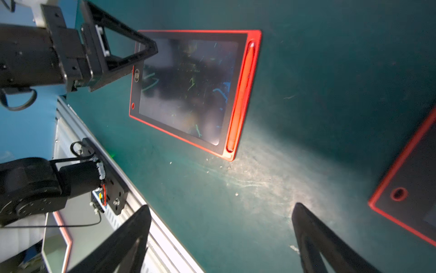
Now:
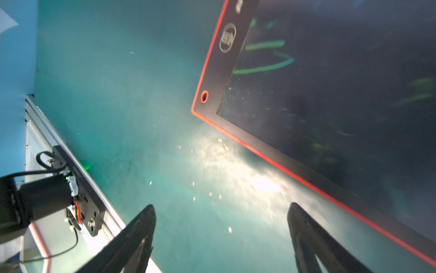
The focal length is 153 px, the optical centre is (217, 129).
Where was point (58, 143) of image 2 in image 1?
[86, 136]
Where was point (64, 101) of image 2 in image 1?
[94, 99]
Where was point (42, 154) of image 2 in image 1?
[76, 143]
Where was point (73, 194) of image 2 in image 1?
[101, 178]
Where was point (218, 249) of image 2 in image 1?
[227, 212]
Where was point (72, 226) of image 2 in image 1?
[96, 209]
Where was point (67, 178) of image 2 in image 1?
[96, 164]
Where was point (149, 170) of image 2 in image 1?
[169, 152]
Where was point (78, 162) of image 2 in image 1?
[104, 151]
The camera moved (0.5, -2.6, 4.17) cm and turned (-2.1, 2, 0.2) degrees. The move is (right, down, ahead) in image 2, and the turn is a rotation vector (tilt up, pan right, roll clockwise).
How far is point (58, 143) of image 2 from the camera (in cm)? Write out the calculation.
In image 1: (86, 136)
Lens distortion: small
Without the rotation = (86, 136) rotated by (2.1, -2, -0.2) degrees = (77, 131)
Parallax in x = 77 − 58 = 19 px
Pixels from centre = 77 − 217 = -140 px
Depth = (focal length × move right − pixels from centre × move ahead) ÷ parallax = (153 × 0.5 − (-140) × 4.17) ÷ 19 = (76.5 − (-583.8)) ÷ 19 = 660.3 ÷ 19 = 34.8 cm
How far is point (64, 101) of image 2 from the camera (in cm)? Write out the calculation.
In image 1: (94, 99)
Lens distortion: small
Without the rotation = (94, 99) rotated by (2.1, -2, -0.2) degrees = (84, 93)
Parallax in x = 84 − 64 = 20 px
Pixels from centre = 84 − 217 = -133 px
Depth = (focal length × move right − pixels from centre × move ahead) ÷ parallax = (153 × 0.5 − (-133) × 4.17) ÷ 20 = (76.5 − (-554.61)) ÷ 20 = 631.11 ÷ 20 = 31.6 cm
